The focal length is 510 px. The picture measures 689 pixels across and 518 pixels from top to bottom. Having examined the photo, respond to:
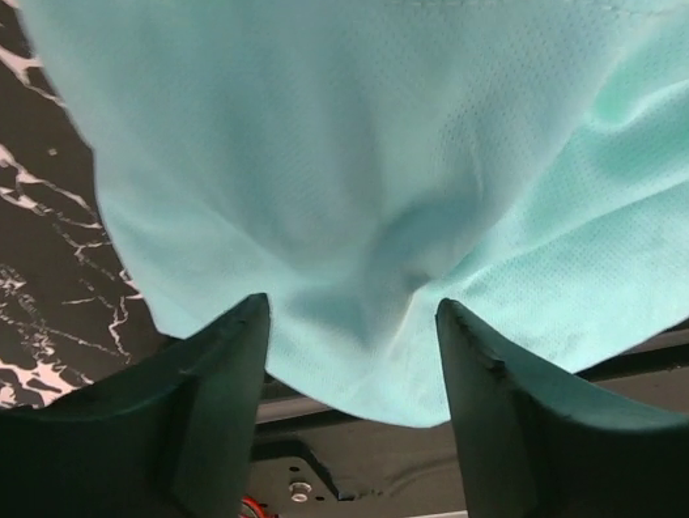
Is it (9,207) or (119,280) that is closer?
(9,207)

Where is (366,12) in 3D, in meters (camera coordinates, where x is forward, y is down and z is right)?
(0.125, -0.062, 0.006)

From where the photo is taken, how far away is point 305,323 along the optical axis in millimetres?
170

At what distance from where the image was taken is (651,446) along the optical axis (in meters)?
0.045

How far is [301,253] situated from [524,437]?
0.330 feet

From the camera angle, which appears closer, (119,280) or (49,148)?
(49,148)

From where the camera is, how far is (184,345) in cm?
10.2

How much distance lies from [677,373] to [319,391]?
0.590 feet

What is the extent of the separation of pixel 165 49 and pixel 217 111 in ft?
0.076

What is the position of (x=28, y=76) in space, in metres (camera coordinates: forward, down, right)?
(0.163, -0.058, -0.101)

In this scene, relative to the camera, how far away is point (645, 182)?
0.430 ft

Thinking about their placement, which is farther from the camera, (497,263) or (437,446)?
(437,446)

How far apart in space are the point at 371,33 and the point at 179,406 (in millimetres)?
99

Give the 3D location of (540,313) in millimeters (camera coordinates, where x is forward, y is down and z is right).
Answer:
(166, 18, 65)

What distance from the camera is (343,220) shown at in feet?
0.508

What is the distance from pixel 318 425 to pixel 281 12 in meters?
0.223

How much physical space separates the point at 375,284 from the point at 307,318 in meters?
0.026

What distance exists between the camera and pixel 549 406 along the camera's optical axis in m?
0.070

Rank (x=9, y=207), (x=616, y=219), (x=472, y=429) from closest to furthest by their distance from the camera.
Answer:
(x=472, y=429) → (x=616, y=219) → (x=9, y=207)

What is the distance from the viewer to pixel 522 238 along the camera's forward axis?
5.78 inches

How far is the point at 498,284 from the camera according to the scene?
0.528 feet

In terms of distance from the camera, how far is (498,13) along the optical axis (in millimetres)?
116

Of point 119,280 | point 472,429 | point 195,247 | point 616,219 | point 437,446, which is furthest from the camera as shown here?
point 437,446
